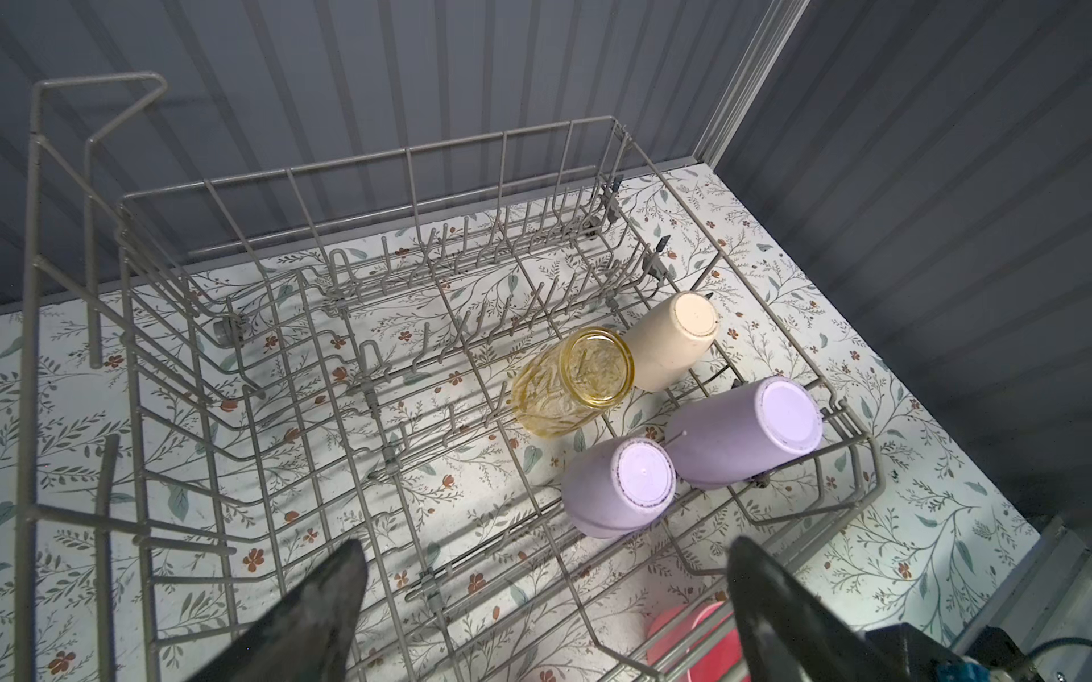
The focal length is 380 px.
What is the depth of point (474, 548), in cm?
34.5
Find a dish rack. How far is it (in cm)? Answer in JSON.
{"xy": [313, 415], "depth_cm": 40.8}
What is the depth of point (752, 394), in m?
0.311
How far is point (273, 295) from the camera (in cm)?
46.5
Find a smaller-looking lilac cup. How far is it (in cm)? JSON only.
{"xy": [620, 479], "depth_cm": 28.1}
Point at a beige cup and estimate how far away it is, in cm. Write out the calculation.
Pixel: (669, 339)
Endpoints: (646, 314), (691, 365)
Size in pixels = √((691 − 646)² + (365 − 314)²) = 68 px
Actual size ≈ 6.5 cm
Depth = focal length × actual size / size in pixels = 380 × 6.5 / 68 = 36.3 cm
